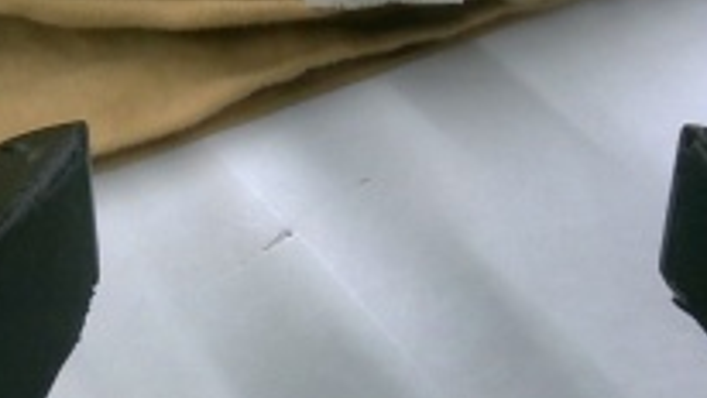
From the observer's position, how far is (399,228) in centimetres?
13.7

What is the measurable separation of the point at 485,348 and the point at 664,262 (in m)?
0.042

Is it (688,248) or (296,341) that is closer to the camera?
(688,248)

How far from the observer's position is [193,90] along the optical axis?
142 mm

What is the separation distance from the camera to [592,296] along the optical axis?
0.133 meters

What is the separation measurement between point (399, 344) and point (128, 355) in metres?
0.047

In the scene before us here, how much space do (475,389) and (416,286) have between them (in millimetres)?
19

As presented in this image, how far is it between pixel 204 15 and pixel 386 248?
5.2 centimetres

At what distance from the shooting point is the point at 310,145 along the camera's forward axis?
14.3 cm

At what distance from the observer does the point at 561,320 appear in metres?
0.132

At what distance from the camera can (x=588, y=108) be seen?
0.474 ft

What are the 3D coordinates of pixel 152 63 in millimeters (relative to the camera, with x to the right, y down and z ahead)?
(-40, -27, 143)

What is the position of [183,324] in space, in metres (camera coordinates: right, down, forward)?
(-0.030, 0.022, 0.132)

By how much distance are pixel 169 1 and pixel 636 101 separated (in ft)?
0.294

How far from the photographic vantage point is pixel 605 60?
14.8 cm

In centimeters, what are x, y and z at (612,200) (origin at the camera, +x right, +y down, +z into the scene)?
(4.7, 0.0, 13.8)

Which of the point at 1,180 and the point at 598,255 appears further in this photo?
the point at 598,255

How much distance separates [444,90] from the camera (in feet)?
0.479

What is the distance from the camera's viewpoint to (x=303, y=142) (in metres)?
0.143

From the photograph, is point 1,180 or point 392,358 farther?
point 392,358

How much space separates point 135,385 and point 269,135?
0.166ft
